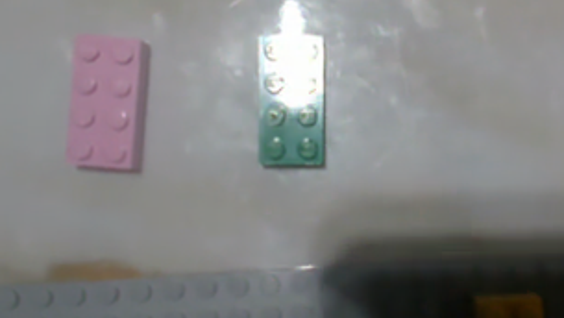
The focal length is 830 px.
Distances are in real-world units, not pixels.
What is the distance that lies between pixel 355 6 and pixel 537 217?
71 millimetres

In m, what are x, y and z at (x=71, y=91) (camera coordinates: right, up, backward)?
(-0.052, 0.017, -0.214)

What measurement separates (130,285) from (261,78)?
6.1 centimetres

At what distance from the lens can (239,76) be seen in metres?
0.215

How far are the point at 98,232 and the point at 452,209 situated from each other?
0.089m

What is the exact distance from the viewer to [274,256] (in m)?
0.214

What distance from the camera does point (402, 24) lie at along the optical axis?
0.213 meters

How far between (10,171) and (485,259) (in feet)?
0.399

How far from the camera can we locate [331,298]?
210mm

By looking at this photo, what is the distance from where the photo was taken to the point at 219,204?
215mm

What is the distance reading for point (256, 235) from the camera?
0.214 m

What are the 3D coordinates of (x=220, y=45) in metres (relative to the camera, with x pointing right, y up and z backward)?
(-0.015, 0.029, -0.215)

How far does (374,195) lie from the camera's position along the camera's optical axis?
21.3cm

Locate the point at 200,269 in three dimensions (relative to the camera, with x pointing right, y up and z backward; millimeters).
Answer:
(-20, -28, -215)

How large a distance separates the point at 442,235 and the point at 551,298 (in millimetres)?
32

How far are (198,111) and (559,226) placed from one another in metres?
0.097

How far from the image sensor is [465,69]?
0.212 m

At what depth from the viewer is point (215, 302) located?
0.694 feet
